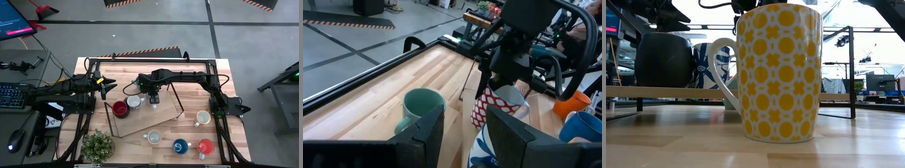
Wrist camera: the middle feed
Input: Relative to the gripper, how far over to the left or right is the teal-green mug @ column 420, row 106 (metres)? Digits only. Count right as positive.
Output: -0.092
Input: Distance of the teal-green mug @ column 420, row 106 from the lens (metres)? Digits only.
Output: 0.367
